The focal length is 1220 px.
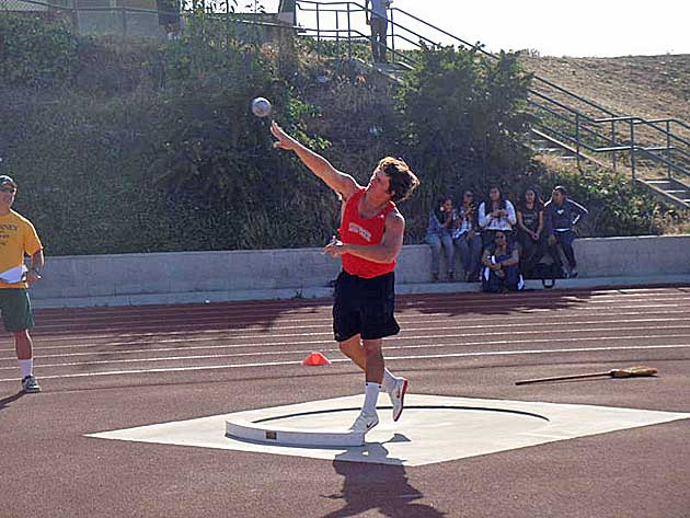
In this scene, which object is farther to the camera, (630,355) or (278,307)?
(278,307)

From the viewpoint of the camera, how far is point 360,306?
8680mm

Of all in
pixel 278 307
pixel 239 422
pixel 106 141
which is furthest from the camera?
pixel 106 141

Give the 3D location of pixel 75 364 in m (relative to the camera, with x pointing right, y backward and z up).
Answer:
(-3.24, -14.59, -1.26)

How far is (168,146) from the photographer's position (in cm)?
2661

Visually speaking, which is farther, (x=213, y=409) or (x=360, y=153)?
(x=360, y=153)

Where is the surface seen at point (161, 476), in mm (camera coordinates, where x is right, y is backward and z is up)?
(-1141, -7562, -1355)

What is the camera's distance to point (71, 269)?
22.8m

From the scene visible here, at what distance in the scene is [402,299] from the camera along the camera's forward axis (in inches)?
859

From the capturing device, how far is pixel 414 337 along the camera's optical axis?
16203 millimetres

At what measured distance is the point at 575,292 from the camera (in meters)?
22.3

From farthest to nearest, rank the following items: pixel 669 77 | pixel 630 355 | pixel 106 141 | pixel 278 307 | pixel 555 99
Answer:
pixel 669 77 > pixel 555 99 > pixel 106 141 > pixel 278 307 > pixel 630 355

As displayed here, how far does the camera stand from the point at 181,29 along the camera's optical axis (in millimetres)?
30953

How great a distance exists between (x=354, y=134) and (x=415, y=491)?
23755 millimetres

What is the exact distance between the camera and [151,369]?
13.8 metres

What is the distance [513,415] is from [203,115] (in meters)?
17.9

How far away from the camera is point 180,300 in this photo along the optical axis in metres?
22.4

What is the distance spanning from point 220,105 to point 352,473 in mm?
19443

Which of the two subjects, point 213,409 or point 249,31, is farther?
point 249,31

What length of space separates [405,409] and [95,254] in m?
16.1

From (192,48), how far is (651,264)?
10968 mm

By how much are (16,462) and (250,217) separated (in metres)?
18.2

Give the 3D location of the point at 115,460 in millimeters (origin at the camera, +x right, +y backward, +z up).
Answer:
(-1543, -8180, -1355)
